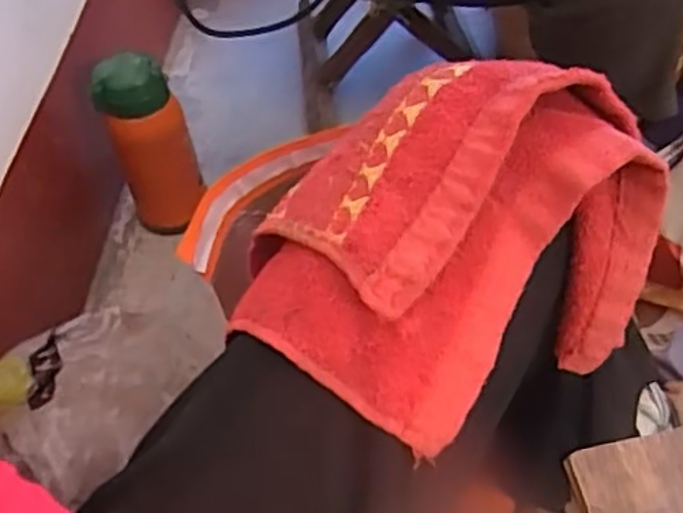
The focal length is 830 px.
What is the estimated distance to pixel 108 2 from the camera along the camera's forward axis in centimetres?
105.5

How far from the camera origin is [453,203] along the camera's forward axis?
1.131ft

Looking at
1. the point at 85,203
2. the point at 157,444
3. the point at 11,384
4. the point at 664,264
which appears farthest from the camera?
the point at 85,203

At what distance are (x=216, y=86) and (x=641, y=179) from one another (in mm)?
793

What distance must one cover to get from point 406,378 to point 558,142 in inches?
4.67

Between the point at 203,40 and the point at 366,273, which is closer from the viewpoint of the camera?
the point at 366,273

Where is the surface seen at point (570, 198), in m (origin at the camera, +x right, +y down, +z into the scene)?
(0.096, -0.024, 0.344)

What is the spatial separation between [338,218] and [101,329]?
0.31 m

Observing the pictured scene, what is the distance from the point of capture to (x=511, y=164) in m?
0.35

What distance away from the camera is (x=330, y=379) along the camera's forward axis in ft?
1.13

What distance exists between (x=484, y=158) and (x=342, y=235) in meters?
0.07

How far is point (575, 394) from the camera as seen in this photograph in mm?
493

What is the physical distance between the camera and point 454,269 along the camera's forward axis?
346mm

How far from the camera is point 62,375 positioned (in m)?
0.61

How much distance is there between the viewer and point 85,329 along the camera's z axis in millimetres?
615

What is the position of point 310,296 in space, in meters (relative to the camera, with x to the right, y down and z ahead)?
(-0.013, 0.017, 0.360)

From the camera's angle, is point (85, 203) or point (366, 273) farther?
point (85, 203)

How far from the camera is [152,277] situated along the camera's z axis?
2.972ft

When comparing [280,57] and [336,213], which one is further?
[280,57]

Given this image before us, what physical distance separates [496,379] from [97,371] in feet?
1.07

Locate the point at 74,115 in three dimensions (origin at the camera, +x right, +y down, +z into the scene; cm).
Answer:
(-27.8, -14.7, 88.3)

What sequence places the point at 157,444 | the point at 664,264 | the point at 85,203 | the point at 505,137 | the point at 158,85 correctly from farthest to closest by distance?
the point at 85,203, the point at 158,85, the point at 664,264, the point at 157,444, the point at 505,137

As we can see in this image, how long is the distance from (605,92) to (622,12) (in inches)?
9.89
